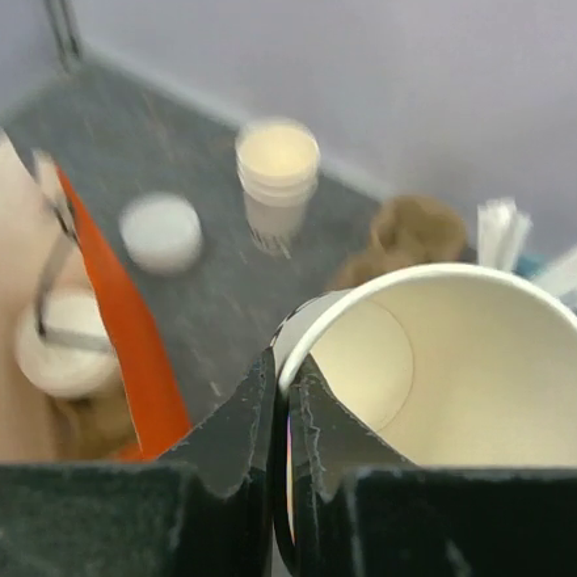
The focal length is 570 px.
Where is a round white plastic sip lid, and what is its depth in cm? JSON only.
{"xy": [159, 223], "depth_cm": 67.4}
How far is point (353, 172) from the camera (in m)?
0.797
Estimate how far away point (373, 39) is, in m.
0.647
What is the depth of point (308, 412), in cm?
9.9
